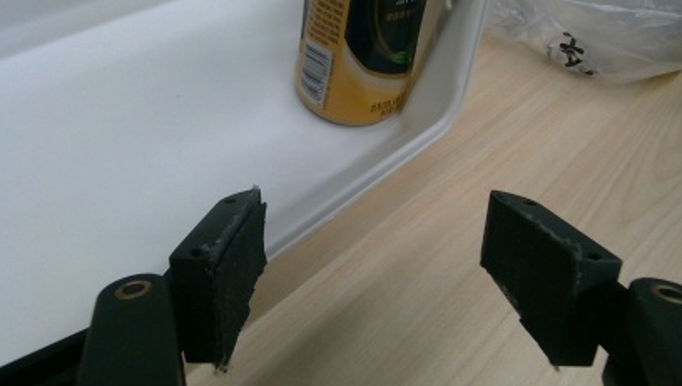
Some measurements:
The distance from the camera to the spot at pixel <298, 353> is 5.5 in.
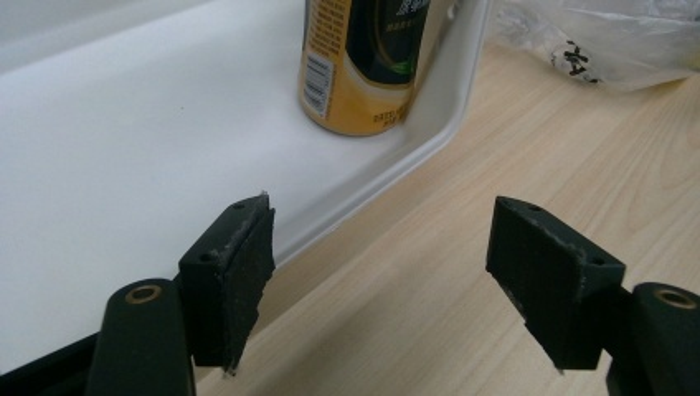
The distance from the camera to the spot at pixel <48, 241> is 6.0 in.
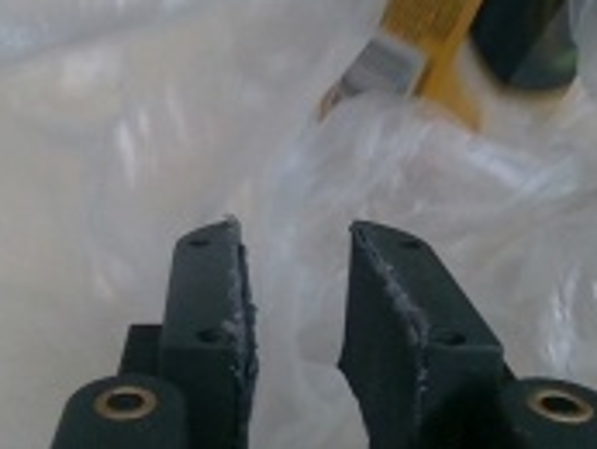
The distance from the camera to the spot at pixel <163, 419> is 2.7 in.
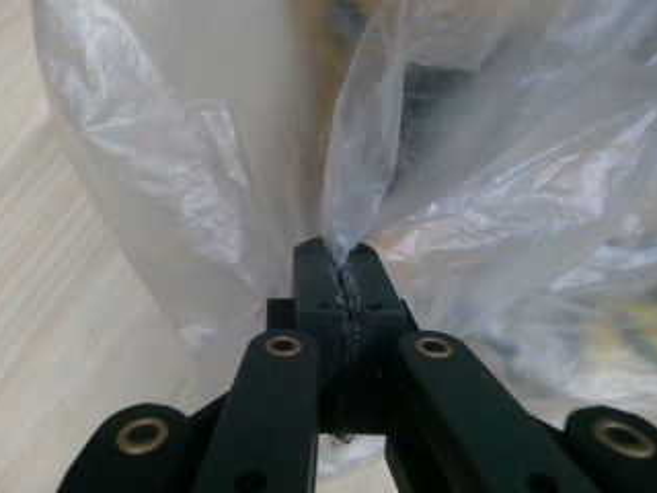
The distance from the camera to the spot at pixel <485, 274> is 6.9 in.
